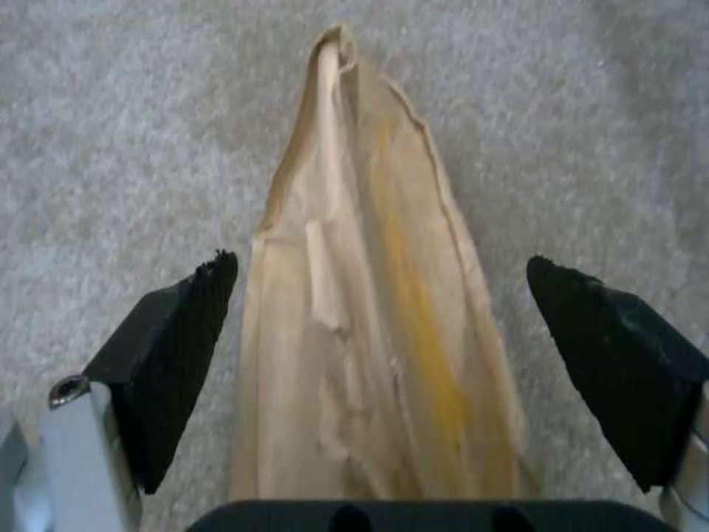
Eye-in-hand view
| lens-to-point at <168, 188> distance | 19.0 centimeters. |
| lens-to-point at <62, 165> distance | 19.7 centimeters. |
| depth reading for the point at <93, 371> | 7.2 centimeters. |
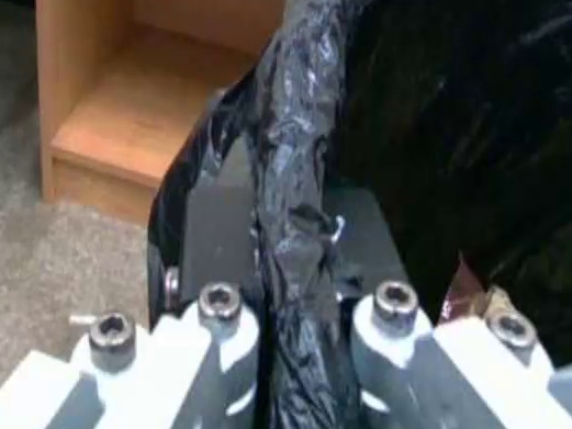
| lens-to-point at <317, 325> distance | 9.4 centimeters. |
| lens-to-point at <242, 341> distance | 9.2 centimeters. |
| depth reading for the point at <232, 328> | 9.2 centimeters. |
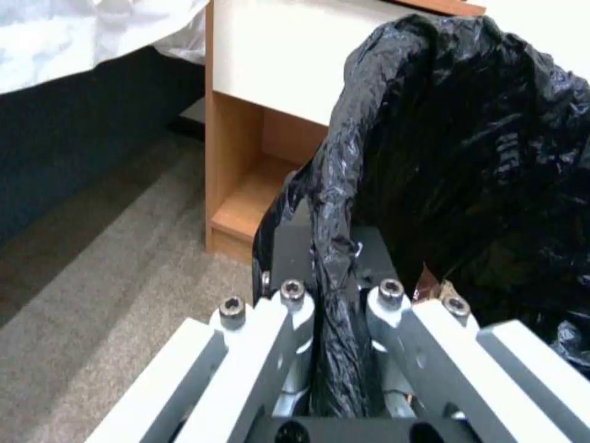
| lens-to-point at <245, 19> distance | 43.8 centimeters. |
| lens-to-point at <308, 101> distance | 46.2 centimeters. |
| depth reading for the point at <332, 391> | 8.7 centimeters. |
